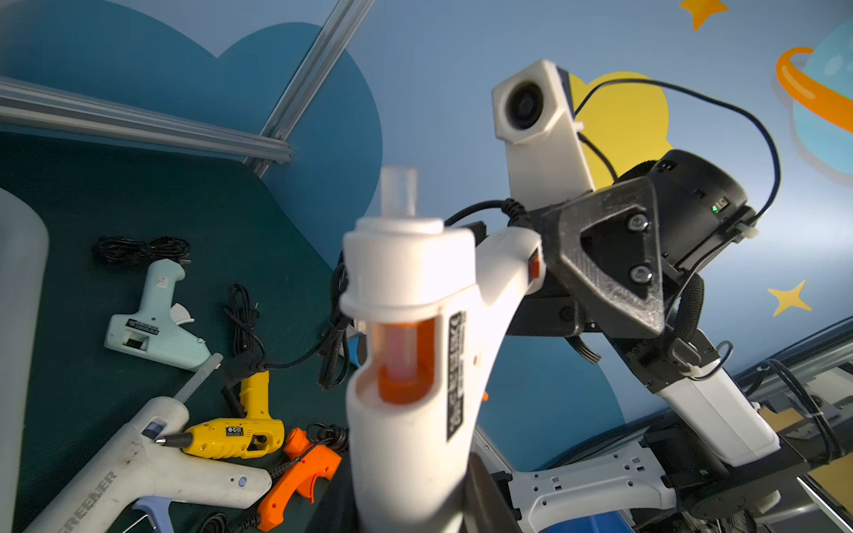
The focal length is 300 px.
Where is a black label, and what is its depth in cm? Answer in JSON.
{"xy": [457, 320], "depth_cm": 6.5}
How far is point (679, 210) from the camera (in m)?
0.195
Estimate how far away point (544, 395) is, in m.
0.702
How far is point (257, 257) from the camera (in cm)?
52.2
